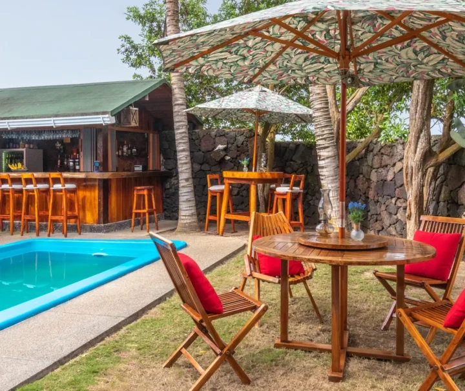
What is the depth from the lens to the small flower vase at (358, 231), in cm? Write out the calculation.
Edges: (357, 222), (357, 241)
True size across the view ≈ 12.4 cm
Apparent size = 241 − 222 = 19 px
Focal length ≈ 490 px
Distance from the camera = focal length × true size ÷ apparent size = 490 × 12.4 ÷ 19 = 319.8 cm
